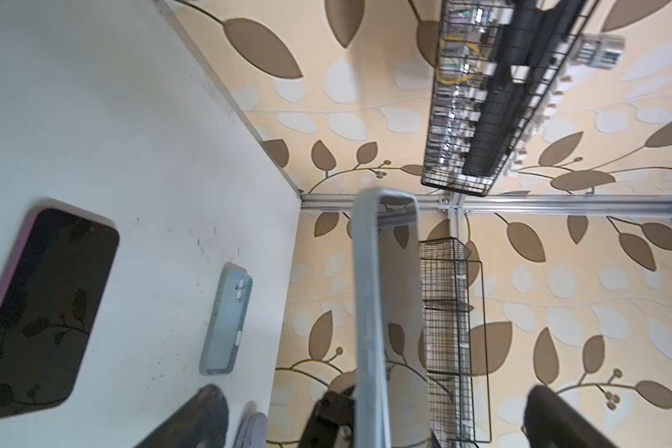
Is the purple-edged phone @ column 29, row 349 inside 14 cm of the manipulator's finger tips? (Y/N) N
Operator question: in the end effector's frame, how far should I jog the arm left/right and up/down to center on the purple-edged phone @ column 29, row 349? left 26.7 cm, down 9.6 cm
